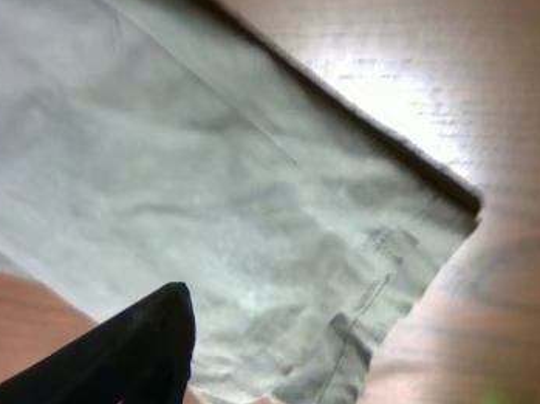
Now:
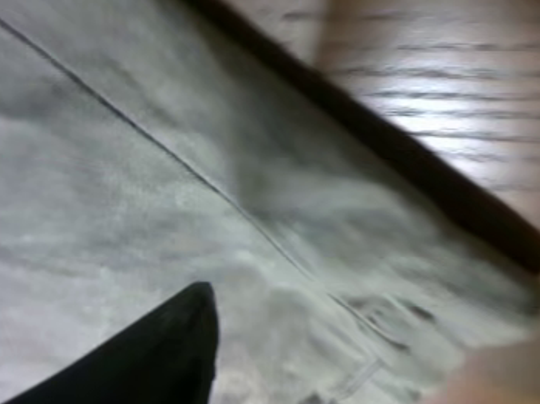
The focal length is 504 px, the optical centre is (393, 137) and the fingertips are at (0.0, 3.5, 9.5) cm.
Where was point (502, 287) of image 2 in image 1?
[449, 213]
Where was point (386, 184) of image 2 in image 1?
[390, 161]
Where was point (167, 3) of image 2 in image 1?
[284, 77]
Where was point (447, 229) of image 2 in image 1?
[421, 183]
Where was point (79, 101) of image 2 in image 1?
[239, 123]
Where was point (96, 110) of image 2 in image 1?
[247, 127]
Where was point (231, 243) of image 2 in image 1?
[303, 201]
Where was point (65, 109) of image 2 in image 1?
[231, 127]
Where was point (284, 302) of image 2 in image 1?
[329, 240]
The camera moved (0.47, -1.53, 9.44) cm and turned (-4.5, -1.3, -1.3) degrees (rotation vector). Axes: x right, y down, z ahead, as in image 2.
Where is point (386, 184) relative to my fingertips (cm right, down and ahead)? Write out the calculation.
Same point in image 1: (390, 161)
Lens distortion: small
Corrected for the turn = (390, 161) rotated by (4.5, 1.3, 1.3) degrees = (401, 121)
Shift in y = 121 - 184 = -63 px
Pixels from centre = 121 - 137 = -16 px
Depth = (focal length × move down - pixels from centre × move ahead) / shift = (504 × (-1.53) - (-16) × 9.44) / (-63) = (-771.12 - (-151.04)) / (-63) = -620.08 / (-63) = 9.8 cm
Right of the camera = (x - centre x) × depth / focal length = (386 - 393) × 9.8 / 504 = -0.1 cm
Down from the camera = (y - centre y) × depth / focal length = (184 - 137) × 9.8 / 504 = 0.9 cm
Offset = (right, down, depth) - fingertips = (-0.1, 0.9, 9.8) - (0.0, 3.5, 9.5) = (-0.1, -2.6, 0.3) cm
Between the fingers? no
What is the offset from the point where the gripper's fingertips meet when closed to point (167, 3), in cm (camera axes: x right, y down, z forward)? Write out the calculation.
Same point in image 1: (284, 77)
Lens distortion: small
Corrected for the turn = (284, 77) rotated by (4.5, 1.3, 1.3) degrees = (296, 34)
Shift in x = 296 - 167 = 129 px
Pixels from centre = 296 - 393 = -97 px
Depth = (focal length × move right - pixels from centre × move ahead) / shift = (504 × 0.47 - (-97) × 9.44) / 129 = (236.88 - (-915.68)) / 129 = 1152.56 / 129 = 8.9 cm
Right of the camera = (x - centre x) × depth / focal length = (167 - 393) × 8.9 / 504 = -4.0 cm
Down from the camera = (y - centre y) × depth / focal length = (3 - 137) × 8.9 / 504 = -2.4 cm
Offset = (right, down, depth) - fingertips = (-4.0, -2.4, 8.9) - (0.0, 3.5, 9.5) = (-4.0, -5.9, -0.6) cm
Between the fingers? no
